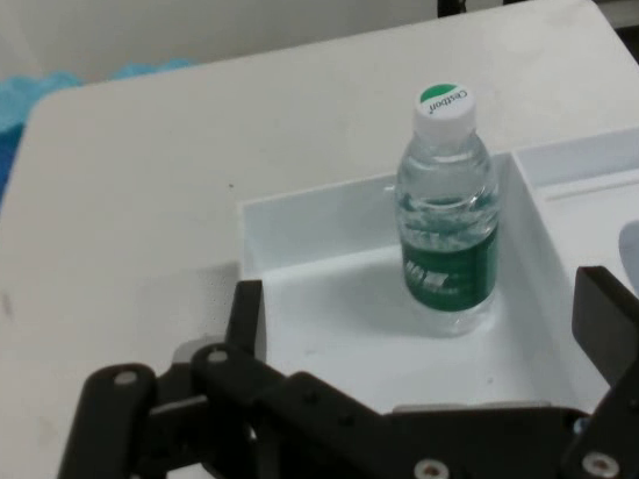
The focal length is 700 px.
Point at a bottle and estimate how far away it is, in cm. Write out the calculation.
Pixel: (447, 185)
Edges: (396, 209), (497, 209)
Size in pixels = 497 - 396 = 101 px
True size ~ 5.6 cm
Depth = focal length * true size / size in pixels = 700 * 5.6 / 101 = 38.8 cm
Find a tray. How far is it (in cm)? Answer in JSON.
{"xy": [344, 319], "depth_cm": 47.9}
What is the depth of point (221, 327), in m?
0.496
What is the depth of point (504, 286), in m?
0.475
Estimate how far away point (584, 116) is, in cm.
59.1
